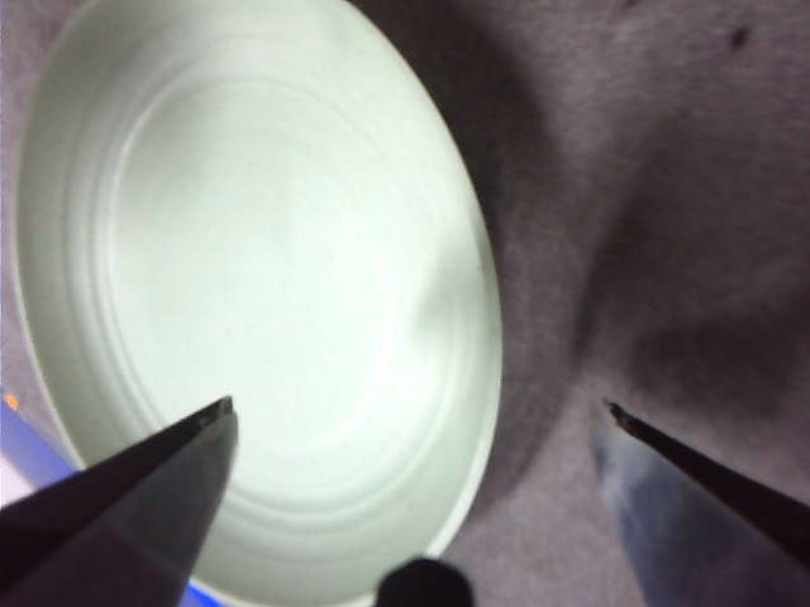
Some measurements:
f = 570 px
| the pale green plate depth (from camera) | 184 millimeters |
